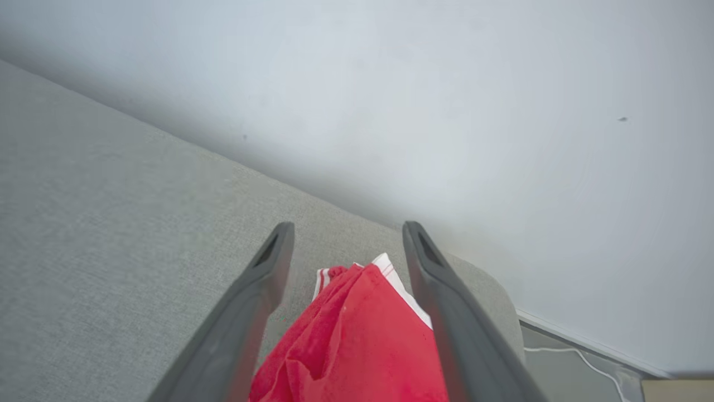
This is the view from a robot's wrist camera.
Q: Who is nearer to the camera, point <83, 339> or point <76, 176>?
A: point <83, 339>
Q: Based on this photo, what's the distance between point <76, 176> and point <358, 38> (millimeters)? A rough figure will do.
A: 300mm
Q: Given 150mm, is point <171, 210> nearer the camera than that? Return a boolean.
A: false
